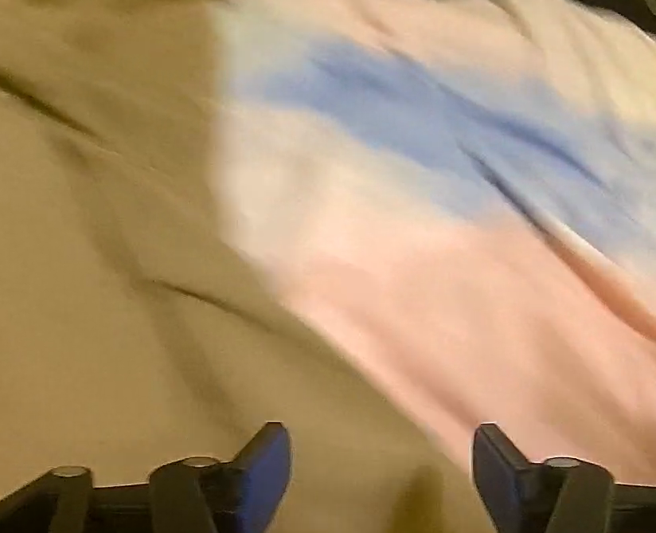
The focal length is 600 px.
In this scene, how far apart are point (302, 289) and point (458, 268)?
0.300ft

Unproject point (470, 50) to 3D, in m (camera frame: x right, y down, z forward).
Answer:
(0.131, -0.206, 0.526)

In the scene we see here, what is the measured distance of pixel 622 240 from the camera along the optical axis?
0.372 m

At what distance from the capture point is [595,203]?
39.8cm

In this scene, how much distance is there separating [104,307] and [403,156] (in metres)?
0.229

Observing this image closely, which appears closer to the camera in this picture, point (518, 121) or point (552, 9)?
point (518, 121)

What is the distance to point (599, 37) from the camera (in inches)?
24.51

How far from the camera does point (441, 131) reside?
16.65 inches

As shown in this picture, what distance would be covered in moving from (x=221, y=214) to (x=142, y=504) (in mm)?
231

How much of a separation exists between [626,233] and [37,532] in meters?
0.400

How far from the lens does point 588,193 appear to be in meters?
0.405

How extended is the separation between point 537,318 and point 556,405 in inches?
2.26

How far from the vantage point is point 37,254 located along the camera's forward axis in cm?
25.1

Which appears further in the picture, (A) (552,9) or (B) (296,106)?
(A) (552,9)

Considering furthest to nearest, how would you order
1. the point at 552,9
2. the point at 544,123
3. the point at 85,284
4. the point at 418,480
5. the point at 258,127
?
the point at 552,9
the point at 544,123
the point at 258,127
the point at 85,284
the point at 418,480

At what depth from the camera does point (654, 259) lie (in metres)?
0.367

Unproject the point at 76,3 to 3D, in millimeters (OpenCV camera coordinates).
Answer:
(-205, -211, 413)

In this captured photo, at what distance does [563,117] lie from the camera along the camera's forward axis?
1.573 feet

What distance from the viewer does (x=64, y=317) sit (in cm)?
22.9

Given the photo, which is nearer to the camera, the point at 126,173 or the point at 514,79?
the point at 126,173

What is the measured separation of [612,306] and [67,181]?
1.041 ft

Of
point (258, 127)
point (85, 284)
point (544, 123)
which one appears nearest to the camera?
point (85, 284)

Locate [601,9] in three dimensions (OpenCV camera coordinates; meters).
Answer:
(0.548, -0.538, 1.045)
